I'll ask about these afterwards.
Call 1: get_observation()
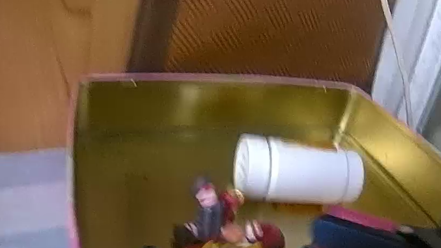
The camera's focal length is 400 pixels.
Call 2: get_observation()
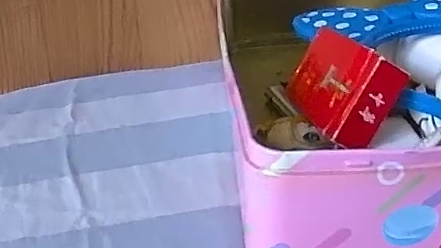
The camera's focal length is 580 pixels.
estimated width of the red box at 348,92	5.6 centimetres
